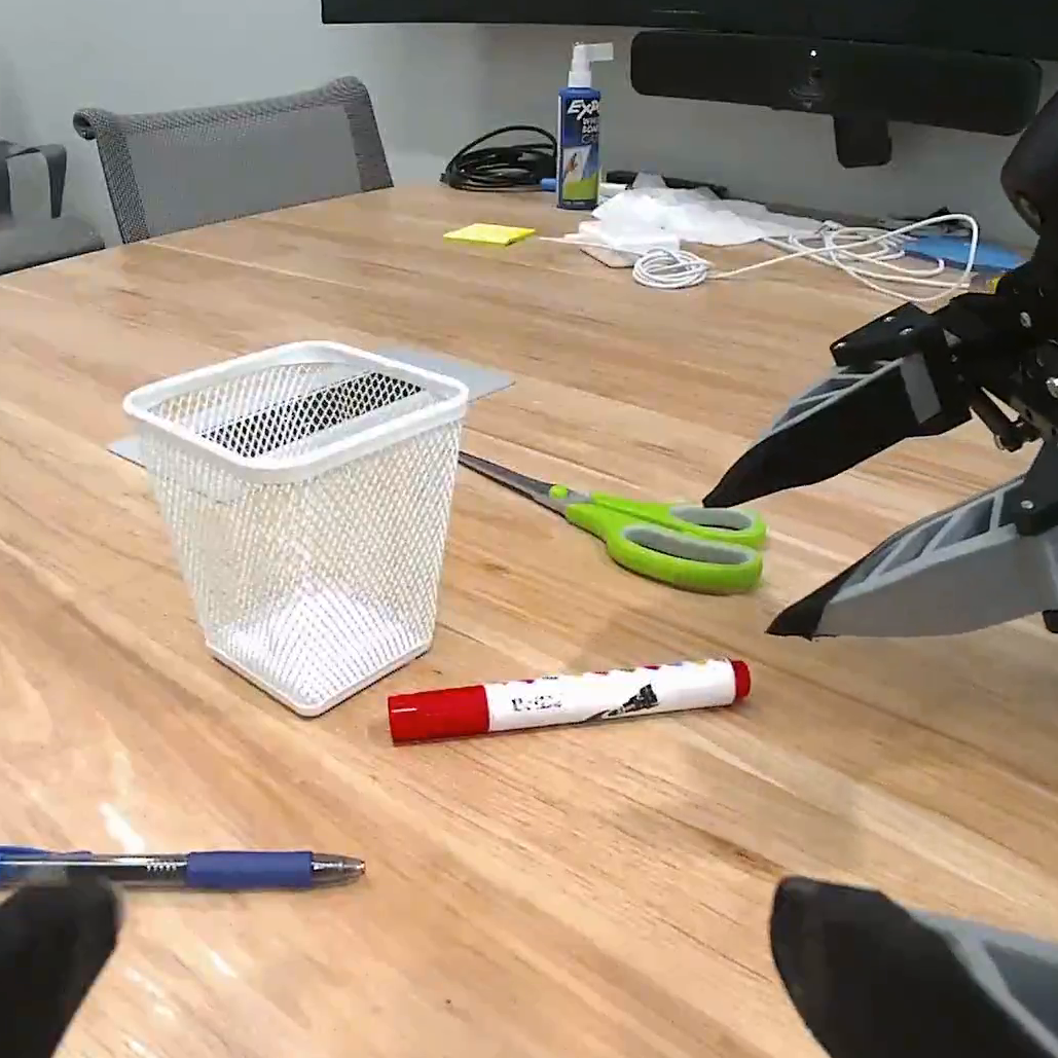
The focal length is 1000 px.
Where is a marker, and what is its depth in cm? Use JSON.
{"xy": [701, 684], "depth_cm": 36.7}
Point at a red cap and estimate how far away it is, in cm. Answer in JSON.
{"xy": [436, 713], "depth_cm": 35.6}
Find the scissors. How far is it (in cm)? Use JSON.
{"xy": [701, 549], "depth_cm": 46.1}
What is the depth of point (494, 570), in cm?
46.6
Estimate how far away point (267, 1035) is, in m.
0.262
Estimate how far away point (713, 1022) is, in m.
0.264
